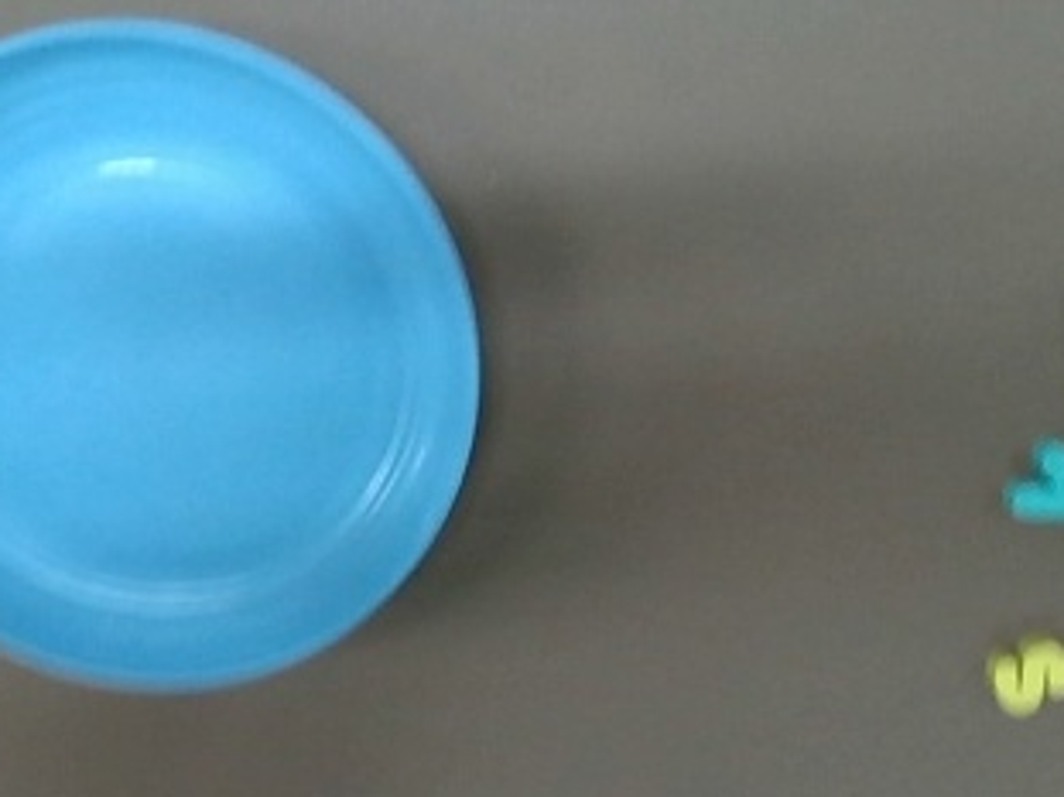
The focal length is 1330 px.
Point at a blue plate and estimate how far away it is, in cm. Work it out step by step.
Location: (138, 319)
Edge pixels: (138, 22), (138, 685)
Span in pixels = 685 - 22 = 663 px
True span ~ 19.7 cm
Distance = focal length * true span / span in pixels = 1330 * 19.7 / 663 = 39.5 cm
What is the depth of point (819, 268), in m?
0.389
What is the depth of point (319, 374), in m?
0.400
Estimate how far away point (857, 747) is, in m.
0.444
